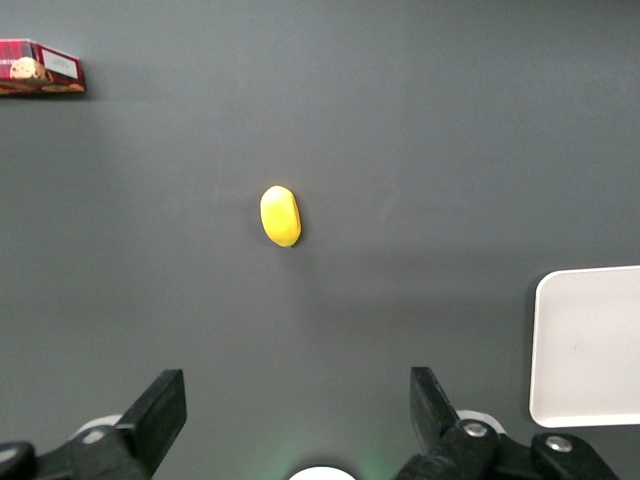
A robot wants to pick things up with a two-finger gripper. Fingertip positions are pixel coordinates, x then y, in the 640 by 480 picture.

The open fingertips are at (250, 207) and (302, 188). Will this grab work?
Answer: Yes

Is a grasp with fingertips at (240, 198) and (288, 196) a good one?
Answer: No

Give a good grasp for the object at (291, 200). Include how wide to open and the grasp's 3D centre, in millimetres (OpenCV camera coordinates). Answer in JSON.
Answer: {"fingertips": [[257, 219], [306, 212]], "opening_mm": 70, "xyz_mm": [-58, -42, 550]}

